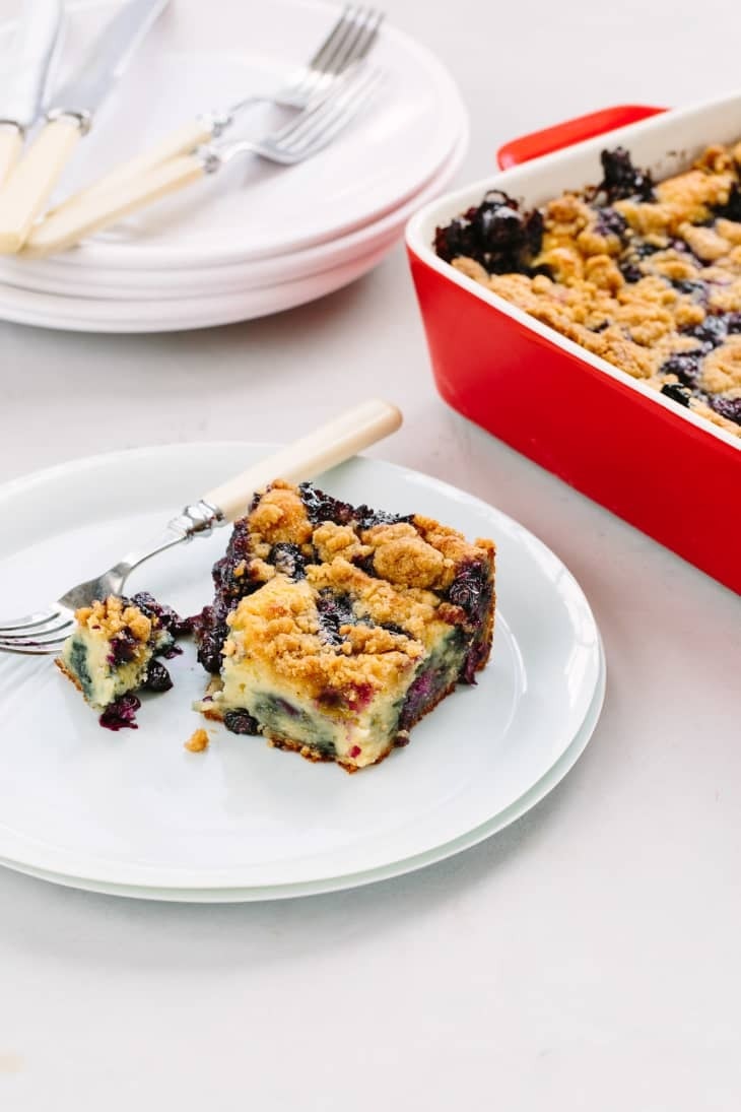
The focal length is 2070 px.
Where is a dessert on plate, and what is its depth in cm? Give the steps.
Pixel: (341, 623)
Opposite edges: (201, 663), (492, 583)
Size in pixels = sqrt((492 - 201)^2 + (663 - 583)^2) = 302 px
True size ≈ 8.7 cm
Distance = focal length * true size / size in pixels = 2070 * 8.7 / 302 = 59.6 cm
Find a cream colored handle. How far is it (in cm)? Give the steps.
Pixel: (310, 454)
Opposite edges: (212, 505), (397, 409)
Size in pixels = sqrt((397 - 212)^2 + (505 - 409)^2) = 208 px
True size ≈ 6.7 cm
Distance = focal length * true size / size in pixels = 2070 * 6.7 / 208 = 66.7 cm
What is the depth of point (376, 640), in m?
0.585
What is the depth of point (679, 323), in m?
0.714
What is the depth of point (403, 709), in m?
0.588
